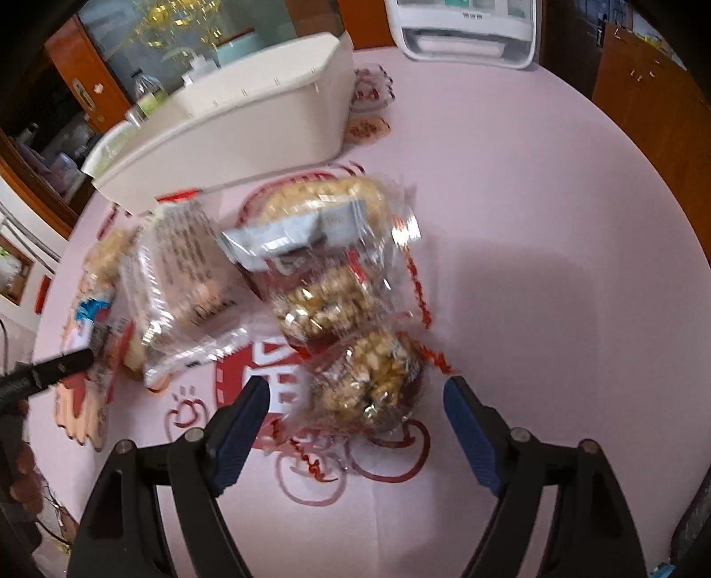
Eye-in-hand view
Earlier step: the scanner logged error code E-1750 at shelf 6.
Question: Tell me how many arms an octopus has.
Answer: An octopus has eight arms.

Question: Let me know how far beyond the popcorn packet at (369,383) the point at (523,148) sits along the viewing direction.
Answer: approx. 0.083 m

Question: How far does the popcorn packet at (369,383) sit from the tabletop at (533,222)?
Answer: approx. 0.160 m

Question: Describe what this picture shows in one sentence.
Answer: An open black gripper is over a pale pink surface with red designs, where several clear plastic packets of food lie in front of a white tub.

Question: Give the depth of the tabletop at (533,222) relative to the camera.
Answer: approx. 0.158 m

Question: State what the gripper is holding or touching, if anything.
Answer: The gripper's jaws are open and it isn't holding anything.

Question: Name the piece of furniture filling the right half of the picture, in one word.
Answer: Table

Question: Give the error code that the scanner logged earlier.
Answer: E-1750

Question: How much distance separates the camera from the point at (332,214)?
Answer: approx. 0.125 m

